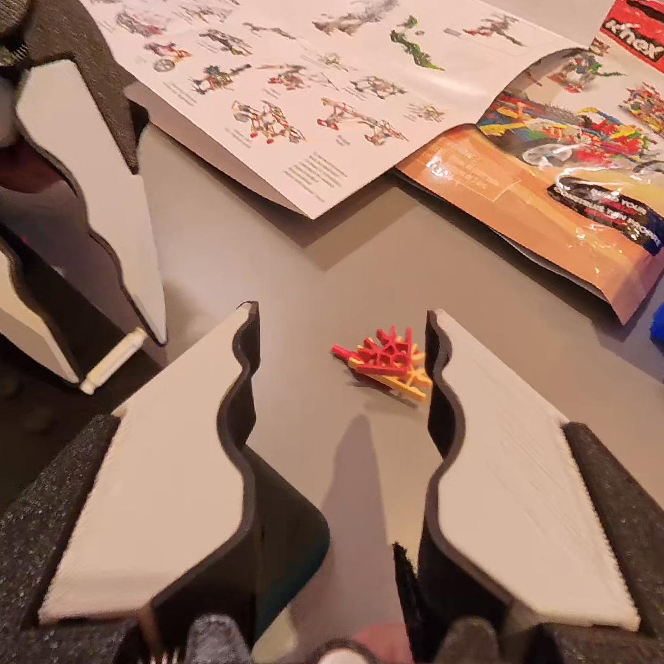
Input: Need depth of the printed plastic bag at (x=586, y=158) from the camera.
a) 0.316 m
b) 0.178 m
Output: a) 0.316 m
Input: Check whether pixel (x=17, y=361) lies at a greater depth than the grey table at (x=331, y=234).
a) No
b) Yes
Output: a) No
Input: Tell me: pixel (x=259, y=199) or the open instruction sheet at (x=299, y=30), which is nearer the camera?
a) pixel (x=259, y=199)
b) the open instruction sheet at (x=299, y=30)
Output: a) pixel (x=259, y=199)
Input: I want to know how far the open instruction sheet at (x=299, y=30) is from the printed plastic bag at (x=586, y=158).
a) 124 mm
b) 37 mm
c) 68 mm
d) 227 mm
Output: d) 227 mm
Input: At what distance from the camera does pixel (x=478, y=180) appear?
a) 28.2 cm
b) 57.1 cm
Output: a) 28.2 cm
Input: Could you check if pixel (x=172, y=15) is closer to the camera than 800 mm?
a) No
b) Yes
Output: b) Yes
